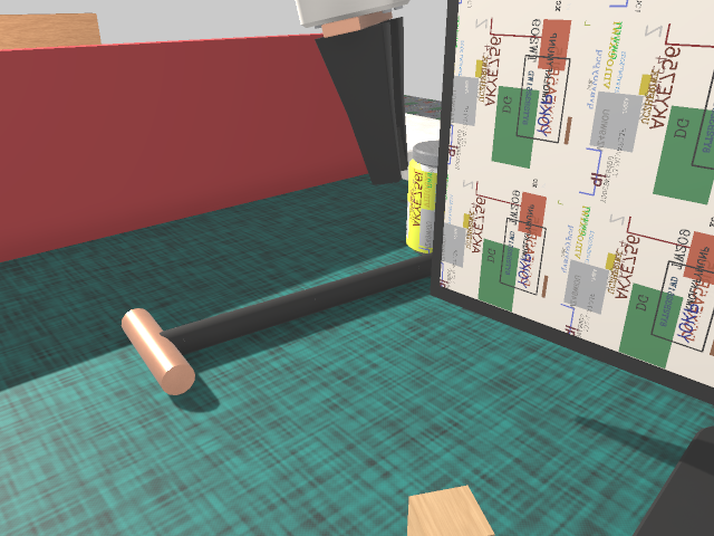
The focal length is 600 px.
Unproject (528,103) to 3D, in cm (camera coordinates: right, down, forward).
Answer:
(10.4, -10.0, 36.6)

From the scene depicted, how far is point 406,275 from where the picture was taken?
637 millimetres

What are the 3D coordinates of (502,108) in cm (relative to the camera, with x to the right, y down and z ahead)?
(9.1, -10.0, 37.8)

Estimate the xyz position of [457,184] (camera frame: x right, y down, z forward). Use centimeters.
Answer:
(7.0, -5.8, 41.9)

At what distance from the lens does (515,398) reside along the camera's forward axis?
18.60 inches

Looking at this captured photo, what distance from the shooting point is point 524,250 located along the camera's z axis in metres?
0.399

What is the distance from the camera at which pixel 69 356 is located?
52.3cm

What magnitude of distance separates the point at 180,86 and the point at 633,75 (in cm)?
60.6

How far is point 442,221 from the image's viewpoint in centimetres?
43.9

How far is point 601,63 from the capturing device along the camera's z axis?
0.330 metres

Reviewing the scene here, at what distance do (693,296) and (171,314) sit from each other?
1.478 ft

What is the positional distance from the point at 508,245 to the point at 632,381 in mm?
185

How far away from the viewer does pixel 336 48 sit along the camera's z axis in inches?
11.94

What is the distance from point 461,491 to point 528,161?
0.201 metres

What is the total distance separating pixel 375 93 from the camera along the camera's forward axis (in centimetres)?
31.5

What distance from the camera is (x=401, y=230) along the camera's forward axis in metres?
0.801
